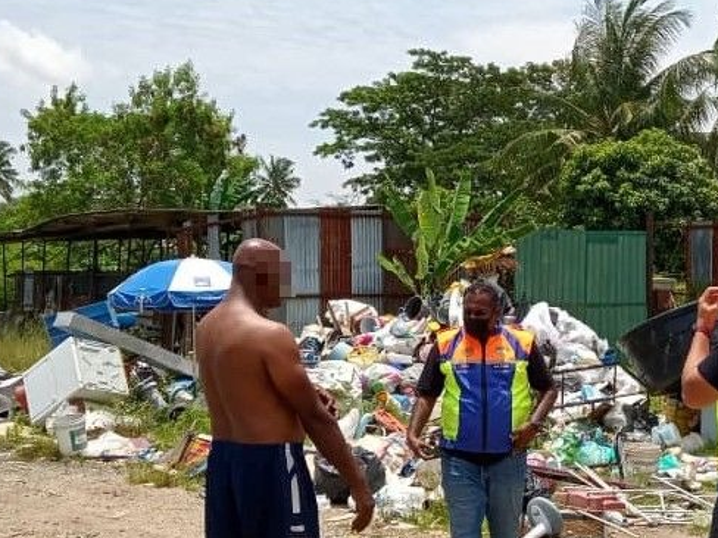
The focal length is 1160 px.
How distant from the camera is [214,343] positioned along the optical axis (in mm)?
3792

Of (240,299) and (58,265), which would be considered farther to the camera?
(58,265)

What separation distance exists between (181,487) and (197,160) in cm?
2151

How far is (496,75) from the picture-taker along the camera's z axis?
35589 mm

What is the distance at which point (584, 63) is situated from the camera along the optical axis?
27827mm

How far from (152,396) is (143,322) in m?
6.05

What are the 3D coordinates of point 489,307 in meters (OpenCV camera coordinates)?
(0.61, 0.18, 5.40)

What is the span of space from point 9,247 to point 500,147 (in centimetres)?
1569

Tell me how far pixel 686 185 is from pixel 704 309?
742 inches

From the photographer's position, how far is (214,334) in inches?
150

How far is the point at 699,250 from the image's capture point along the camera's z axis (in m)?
18.2

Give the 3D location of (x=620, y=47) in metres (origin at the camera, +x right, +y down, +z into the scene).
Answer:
(6.19, -5.26, 27.28)

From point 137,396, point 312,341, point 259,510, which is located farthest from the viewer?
point 312,341

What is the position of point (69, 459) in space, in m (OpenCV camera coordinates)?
(-2.79, 1.86, 11.53)

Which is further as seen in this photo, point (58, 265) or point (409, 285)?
point (58, 265)

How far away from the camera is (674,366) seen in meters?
10.3

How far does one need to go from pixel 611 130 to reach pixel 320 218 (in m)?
10.9

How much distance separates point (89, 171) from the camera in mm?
30375

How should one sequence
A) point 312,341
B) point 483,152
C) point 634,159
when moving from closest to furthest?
point 312,341
point 634,159
point 483,152

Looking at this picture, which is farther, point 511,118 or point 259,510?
point 511,118

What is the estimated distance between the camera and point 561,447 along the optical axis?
10.2m

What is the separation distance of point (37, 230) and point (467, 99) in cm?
1601

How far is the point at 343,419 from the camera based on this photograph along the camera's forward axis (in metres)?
11.5
